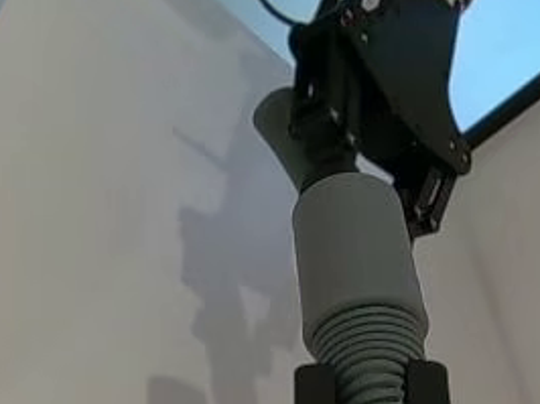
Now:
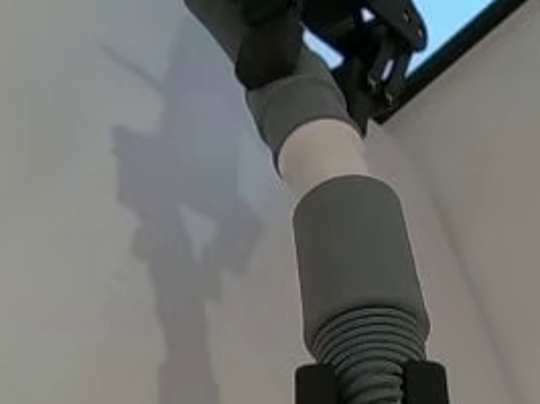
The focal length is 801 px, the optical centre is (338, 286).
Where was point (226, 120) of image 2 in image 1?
[282, 193]
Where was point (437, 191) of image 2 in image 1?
[481, 253]
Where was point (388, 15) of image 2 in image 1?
[436, 147]
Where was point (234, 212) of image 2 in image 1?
[286, 285]
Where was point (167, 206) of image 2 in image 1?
[225, 283]
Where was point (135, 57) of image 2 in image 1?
[201, 137]
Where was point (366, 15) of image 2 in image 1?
[416, 145]
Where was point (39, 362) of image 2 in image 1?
out of view
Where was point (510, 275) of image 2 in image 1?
out of view
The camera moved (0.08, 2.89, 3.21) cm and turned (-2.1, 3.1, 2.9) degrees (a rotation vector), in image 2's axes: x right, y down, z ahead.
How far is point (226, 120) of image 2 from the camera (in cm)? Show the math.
Match in image 1: (282, 193)
Lens distortion: small
Without the rotation = (282, 193) rotated by (2.1, -3.1, -2.9) degrees = (232, 167)
Shift in y = 167 - 120 = 47 px
Pixels from centre = 167 - 286 = -119 px
Depth = (focal length · move down - pixels from centre · move ahead) / shift = (801 · 2.89 - (-119) · 3.21) / 47 = (2314.89 - (-381.99)) / 47 = 2696.88 / 47 = 57.4 cm
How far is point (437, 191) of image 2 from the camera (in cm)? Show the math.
Match in image 1: (481, 253)
Lens distortion: small
Without the rotation = (481, 253) rotated by (2.1, -3.1, -2.9) degrees = (434, 218)
Shift in y = 218 - 191 = 27 px
Pixels from centre = 218 - 286 = -68 px
Depth = (focal length · move down - pixels from centre · move ahead) / shift = (801 · 2.89 - (-68) · 3.21) / 27 = (2314.89 - (-218.28)) / 27 = 2533.17 / 27 = 93.8 cm
